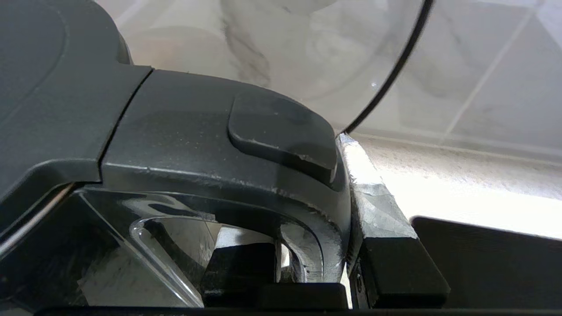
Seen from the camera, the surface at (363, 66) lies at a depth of 25.9 cm.
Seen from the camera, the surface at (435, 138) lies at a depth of 30.7 cm.
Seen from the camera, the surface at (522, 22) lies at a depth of 20.6 cm.
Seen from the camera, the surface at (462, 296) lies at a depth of 25.8 cm.
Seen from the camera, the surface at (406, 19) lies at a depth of 22.0 cm.
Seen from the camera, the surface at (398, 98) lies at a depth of 27.7 cm.
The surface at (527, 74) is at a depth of 23.5 cm.
